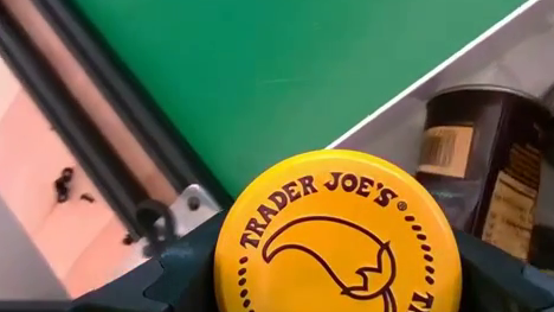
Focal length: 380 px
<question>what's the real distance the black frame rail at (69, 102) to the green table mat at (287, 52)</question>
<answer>The distance separating the black frame rail at (69, 102) and the green table mat at (287, 52) is roughly 16.6 cm.</answer>
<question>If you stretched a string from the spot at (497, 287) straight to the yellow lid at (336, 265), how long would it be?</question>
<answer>In the real scene, the spot at (497, 287) and the yellow lid at (336, 265) are separated by 2.7 cm, point to point.</answer>
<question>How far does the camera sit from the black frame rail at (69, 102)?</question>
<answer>From the viewpoint of this photo, the black frame rail at (69, 102) is 27.9 cm away.</answer>
